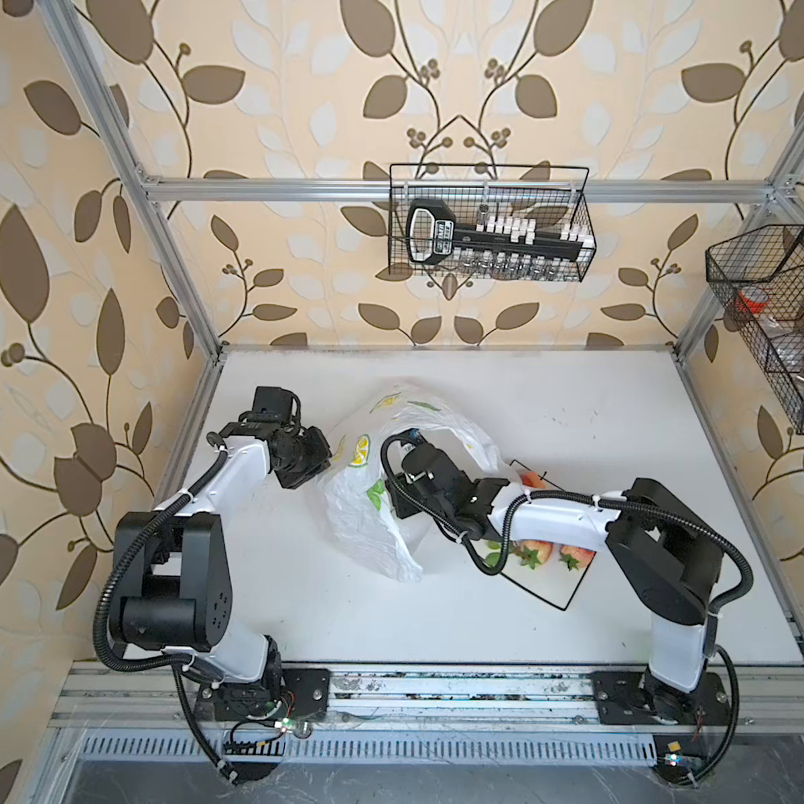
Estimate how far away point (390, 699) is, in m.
0.763
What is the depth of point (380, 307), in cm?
117.8
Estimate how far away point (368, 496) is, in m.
0.748
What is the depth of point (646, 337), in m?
1.248
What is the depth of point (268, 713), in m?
0.712
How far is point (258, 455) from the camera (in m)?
0.626
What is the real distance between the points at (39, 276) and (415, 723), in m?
0.865
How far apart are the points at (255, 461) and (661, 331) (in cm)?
104.5
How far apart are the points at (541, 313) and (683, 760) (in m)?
0.877
